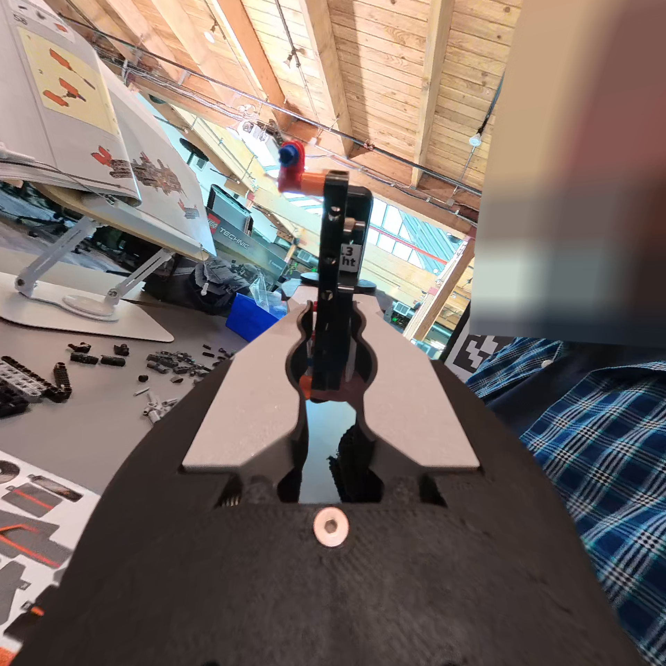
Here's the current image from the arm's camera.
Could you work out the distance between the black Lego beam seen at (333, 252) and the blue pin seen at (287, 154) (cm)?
3.9 centimetres.
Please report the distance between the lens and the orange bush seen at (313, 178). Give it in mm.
100 millimetres.
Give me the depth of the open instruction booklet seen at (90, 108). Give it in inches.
12.7 inches.
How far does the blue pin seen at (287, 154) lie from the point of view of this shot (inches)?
3.6 inches.
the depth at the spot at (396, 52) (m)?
2.767 metres.
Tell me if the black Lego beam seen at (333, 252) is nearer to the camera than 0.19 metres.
Yes.
